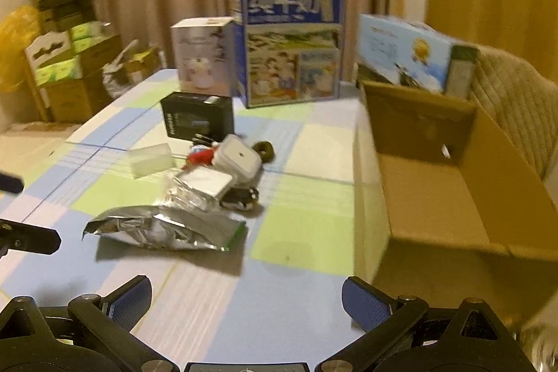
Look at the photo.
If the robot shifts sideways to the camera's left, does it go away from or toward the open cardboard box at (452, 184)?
away from
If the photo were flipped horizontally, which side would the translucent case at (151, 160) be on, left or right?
right
